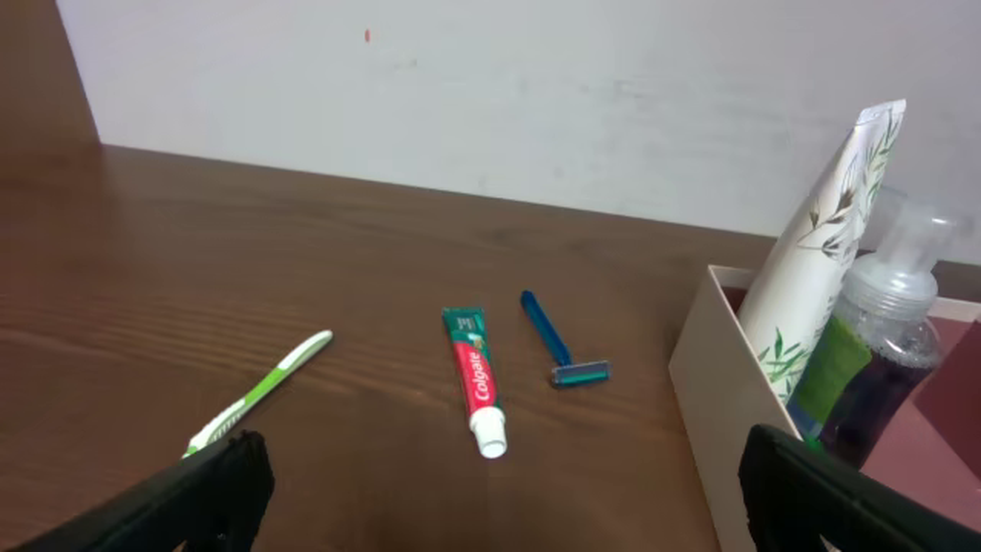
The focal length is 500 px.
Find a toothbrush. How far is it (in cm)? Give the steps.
Position in the image: (226, 419)
Edge pixels: (183, 457), (329, 331)
Size in the image = √((329 − 183)² + (457 − 331)²) = 193 px
Real size ≈ 11.7 cm
Depth = focal length × real size ÷ size in the image = 500 × 11.7 ÷ 193 = 30.3 cm
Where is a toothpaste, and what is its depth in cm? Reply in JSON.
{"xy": [462, 319], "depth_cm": 38.6}
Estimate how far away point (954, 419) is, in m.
0.337
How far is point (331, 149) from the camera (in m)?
0.614
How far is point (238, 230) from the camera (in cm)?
48.9
